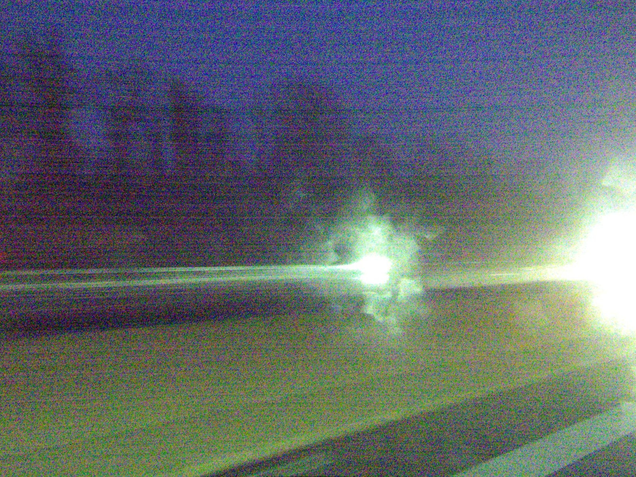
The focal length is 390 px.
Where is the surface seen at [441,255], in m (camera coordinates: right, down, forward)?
(19.00, 2.48, 60.71)

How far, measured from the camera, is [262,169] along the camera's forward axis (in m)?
62.2

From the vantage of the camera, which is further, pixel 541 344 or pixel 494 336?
pixel 541 344

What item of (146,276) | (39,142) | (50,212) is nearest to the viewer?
(146,276)

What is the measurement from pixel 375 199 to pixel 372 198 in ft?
1.61

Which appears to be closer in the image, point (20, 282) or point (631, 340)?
point (631, 340)

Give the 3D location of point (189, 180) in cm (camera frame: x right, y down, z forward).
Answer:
(-1320, -570, 3989)

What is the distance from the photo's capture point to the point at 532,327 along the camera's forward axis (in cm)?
476

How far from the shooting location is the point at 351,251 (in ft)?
166

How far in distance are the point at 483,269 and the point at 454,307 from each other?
2.58 metres

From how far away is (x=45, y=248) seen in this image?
1253 inches

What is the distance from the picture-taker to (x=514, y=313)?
4.61 m

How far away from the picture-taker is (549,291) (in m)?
5.09

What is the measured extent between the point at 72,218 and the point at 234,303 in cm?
3760

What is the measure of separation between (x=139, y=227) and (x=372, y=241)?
29769mm

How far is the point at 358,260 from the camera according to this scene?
4908 cm

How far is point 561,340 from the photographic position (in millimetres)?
4994

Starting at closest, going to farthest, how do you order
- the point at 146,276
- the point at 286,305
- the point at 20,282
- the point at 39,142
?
the point at 286,305, the point at 20,282, the point at 146,276, the point at 39,142

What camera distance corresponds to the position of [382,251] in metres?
53.1

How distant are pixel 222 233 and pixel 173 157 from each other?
23042mm

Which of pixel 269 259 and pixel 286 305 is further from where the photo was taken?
pixel 269 259

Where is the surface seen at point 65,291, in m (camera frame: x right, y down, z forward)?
(-10.65, 2.13, 16.39)

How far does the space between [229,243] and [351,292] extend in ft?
123
